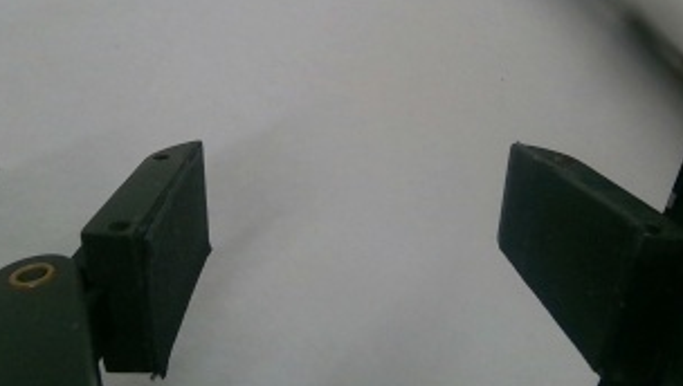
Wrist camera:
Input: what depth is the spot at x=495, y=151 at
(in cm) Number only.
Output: 23
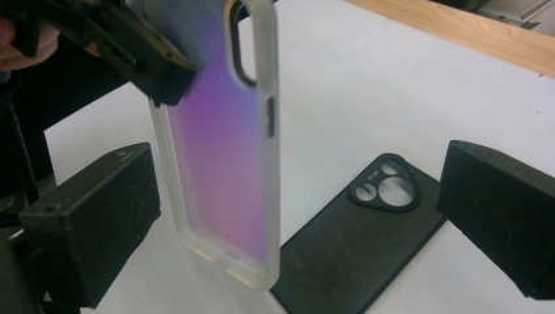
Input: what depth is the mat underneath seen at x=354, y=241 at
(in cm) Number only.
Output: 23
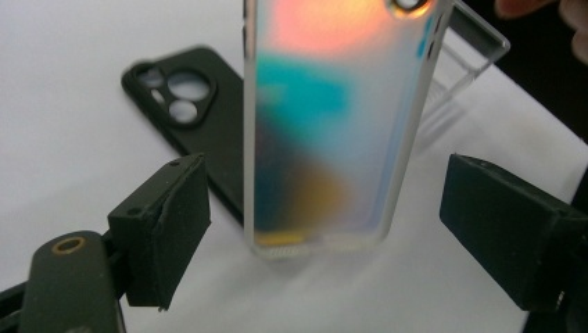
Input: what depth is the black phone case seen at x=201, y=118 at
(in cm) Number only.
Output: 20
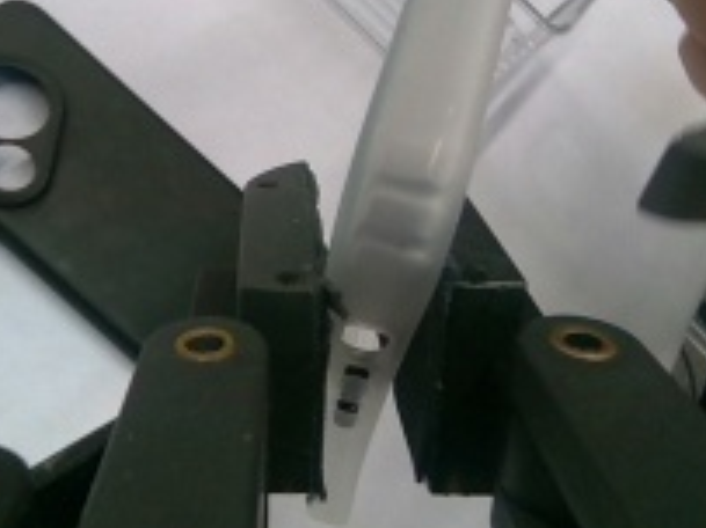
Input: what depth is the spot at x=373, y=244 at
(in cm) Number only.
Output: 8
